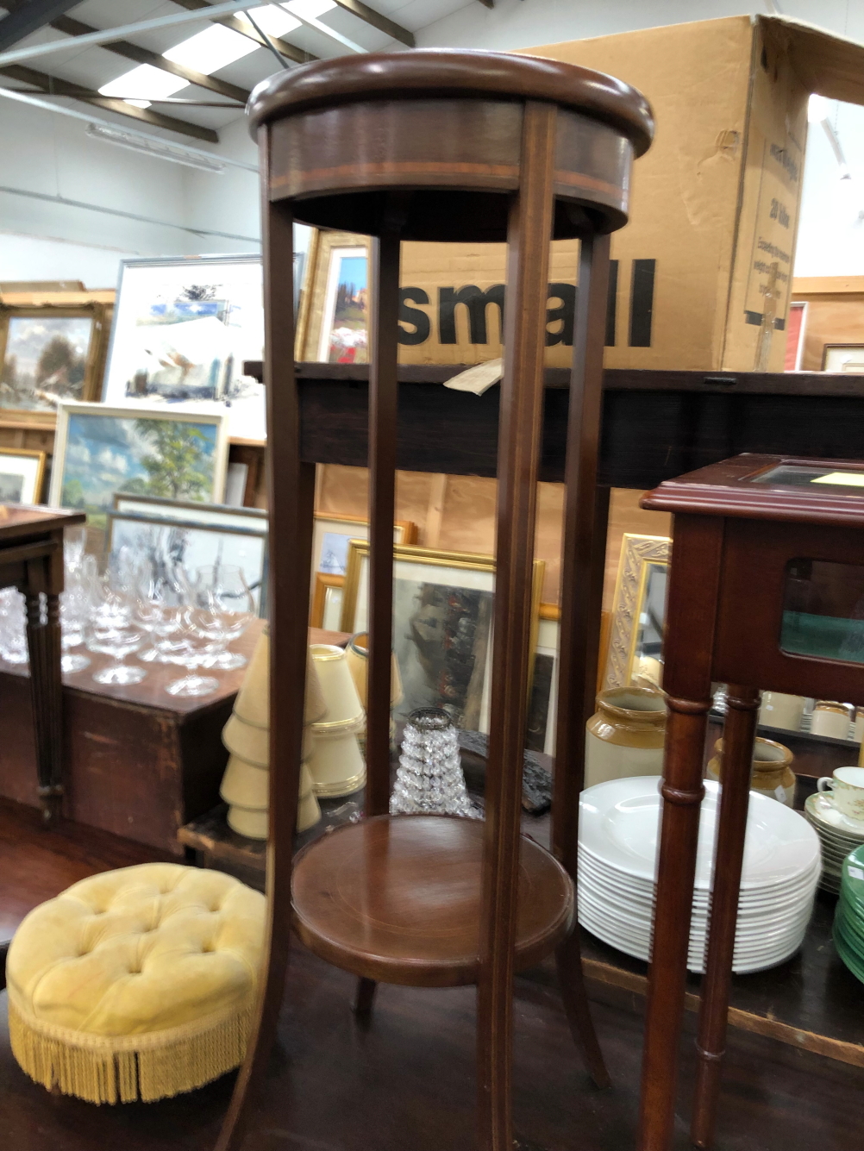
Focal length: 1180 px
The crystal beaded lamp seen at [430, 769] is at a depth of 4 ft.
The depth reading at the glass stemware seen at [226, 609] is 6 ft.
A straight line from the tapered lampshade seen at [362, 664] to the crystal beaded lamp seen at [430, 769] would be 1 ft long.
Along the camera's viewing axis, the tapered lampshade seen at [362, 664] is 5 ft out.
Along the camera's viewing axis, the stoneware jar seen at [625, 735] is 4 ft out.
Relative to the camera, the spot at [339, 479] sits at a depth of 7 ft.
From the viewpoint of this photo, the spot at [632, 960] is 4 ft away.
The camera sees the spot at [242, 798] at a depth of 4 ft.
